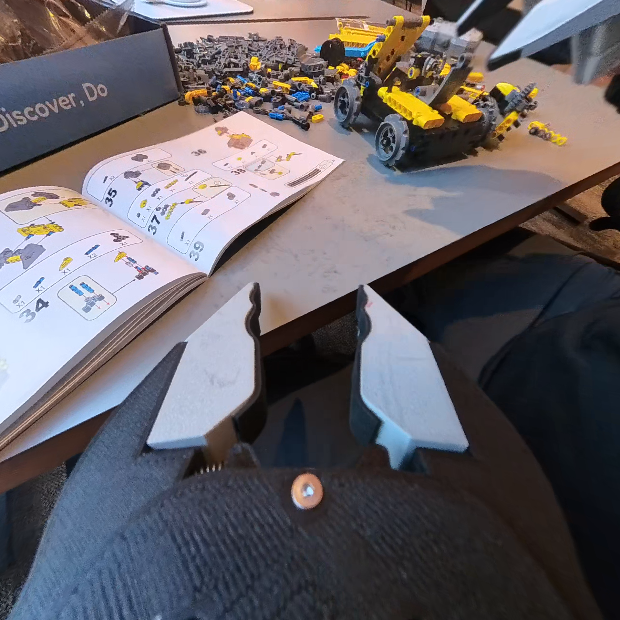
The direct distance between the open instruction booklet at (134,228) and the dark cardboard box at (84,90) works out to 5.9 inches.
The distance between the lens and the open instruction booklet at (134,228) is 6.9 inches.
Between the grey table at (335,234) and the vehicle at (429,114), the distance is 5.9 inches.
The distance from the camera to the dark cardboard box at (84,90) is 8.5 inches.
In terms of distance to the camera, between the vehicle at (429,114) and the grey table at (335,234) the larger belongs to the vehicle.
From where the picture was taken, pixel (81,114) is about 8.7 inches away.
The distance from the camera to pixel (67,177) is 8.0 inches.
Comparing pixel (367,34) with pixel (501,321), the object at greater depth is pixel (367,34).
